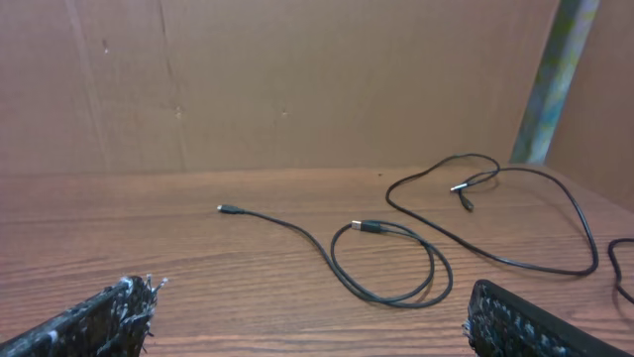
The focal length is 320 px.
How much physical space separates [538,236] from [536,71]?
1.145 ft

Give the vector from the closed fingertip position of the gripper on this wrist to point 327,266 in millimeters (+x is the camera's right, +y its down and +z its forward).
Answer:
(16, 70, 286)

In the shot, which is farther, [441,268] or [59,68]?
[59,68]

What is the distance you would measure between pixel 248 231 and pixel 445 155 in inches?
17.26

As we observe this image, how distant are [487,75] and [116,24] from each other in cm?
65.6

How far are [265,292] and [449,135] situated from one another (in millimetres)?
487

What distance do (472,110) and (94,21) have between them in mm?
683

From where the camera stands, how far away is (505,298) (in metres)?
0.080

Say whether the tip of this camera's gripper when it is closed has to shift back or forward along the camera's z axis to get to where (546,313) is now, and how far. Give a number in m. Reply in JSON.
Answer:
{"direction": "back", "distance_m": 0.023}

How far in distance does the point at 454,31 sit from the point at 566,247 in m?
0.387

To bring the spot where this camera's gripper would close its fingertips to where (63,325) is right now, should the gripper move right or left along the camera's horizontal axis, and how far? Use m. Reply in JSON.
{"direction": "left", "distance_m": 0.049}

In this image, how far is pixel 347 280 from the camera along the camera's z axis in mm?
359

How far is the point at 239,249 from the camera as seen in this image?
0.408 metres

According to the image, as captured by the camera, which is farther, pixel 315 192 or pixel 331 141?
pixel 331 141

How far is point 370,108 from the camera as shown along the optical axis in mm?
608

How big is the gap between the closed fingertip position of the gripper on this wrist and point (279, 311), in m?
0.248

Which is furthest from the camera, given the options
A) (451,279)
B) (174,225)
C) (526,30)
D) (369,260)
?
(526,30)

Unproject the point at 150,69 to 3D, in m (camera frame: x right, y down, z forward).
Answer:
(-0.282, -0.184, 0.549)

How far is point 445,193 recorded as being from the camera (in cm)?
54.9

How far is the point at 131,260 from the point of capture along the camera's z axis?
38.7cm

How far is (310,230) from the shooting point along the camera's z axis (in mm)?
446

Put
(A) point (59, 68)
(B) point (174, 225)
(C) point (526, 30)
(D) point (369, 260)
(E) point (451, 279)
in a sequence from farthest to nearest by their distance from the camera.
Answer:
1. (C) point (526, 30)
2. (A) point (59, 68)
3. (B) point (174, 225)
4. (D) point (369, 260)
5. (E) point (451, 279)

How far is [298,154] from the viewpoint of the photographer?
0.633 metres

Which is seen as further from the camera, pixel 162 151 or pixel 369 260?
pixel 162 151

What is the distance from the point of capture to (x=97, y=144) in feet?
1.944

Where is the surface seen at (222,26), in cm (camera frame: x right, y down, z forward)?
(-15.2, -25.0, 53.0)

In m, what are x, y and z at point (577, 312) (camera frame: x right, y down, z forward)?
(0.264, 0.136, 0.320)
